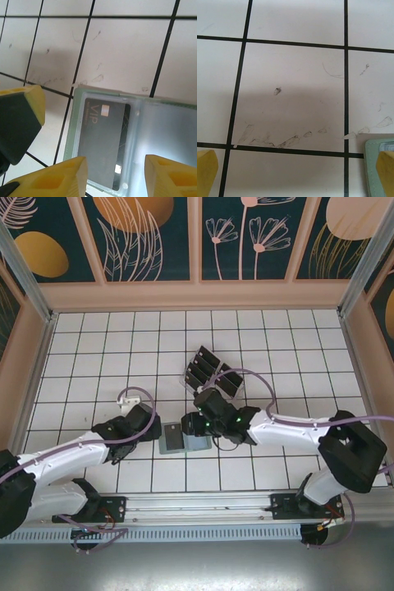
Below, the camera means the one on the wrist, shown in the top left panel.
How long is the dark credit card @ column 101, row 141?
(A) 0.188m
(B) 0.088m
(B)
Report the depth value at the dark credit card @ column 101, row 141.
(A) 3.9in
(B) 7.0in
(B)
